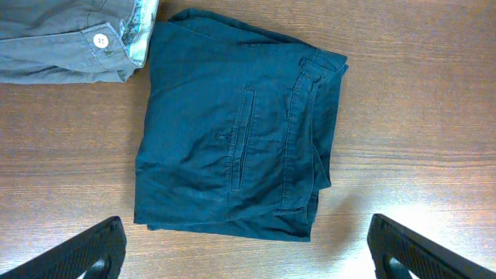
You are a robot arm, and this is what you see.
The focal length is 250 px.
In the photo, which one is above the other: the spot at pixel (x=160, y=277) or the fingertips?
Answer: The fingertips.
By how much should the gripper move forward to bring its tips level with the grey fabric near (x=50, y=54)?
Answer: 21.7 centimeters.
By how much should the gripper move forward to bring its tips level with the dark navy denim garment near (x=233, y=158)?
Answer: 21.1 centimeters.
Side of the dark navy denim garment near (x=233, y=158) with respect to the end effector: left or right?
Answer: Left.
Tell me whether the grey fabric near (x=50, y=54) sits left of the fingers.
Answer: Yes.
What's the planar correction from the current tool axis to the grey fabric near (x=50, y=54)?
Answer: Left: 21.9 centimeters and up: 3.6 centimeters.
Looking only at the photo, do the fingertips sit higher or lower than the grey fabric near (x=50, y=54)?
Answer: Lower.
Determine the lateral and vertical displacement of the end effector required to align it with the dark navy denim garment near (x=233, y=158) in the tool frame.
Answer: Left: 1.9 centimeters and down: 9.3 centimeters.
